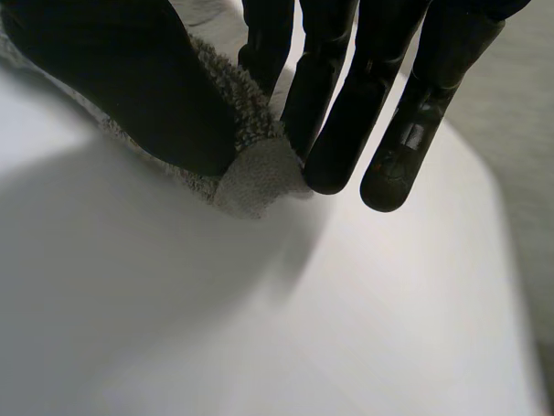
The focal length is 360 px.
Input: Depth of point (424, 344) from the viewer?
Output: Looks like 26.6 centimeters.
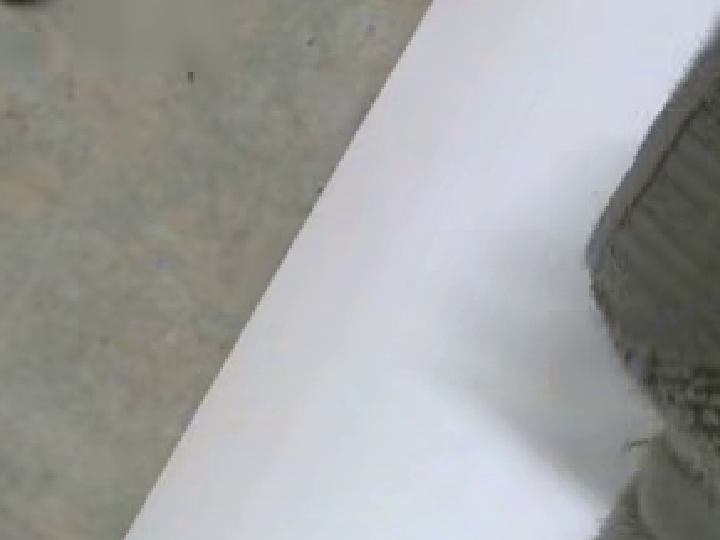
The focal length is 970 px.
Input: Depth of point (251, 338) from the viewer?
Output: Looks like 55.7 centimeters.
